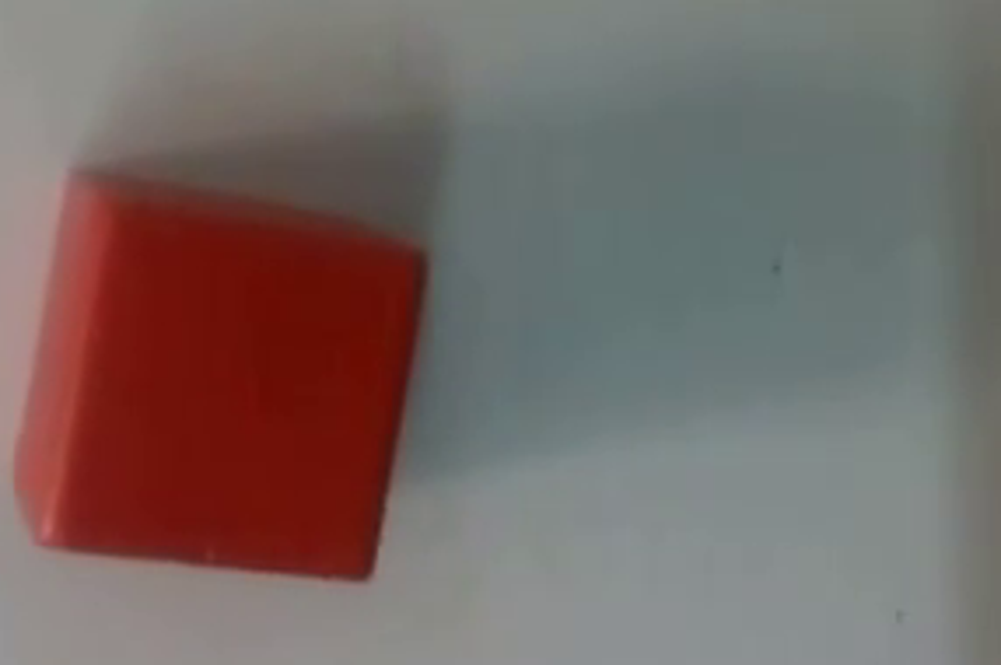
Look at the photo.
[request] Teleop here, how wide is the red block located at <218, 376> so I can set the jaws? In inches, please.
[reply] Something like 1.3 inches.
[request] Give the depth of the red block located at <218, 376> relative to the camera. In inches, please.
[reply] 7.2 inches.
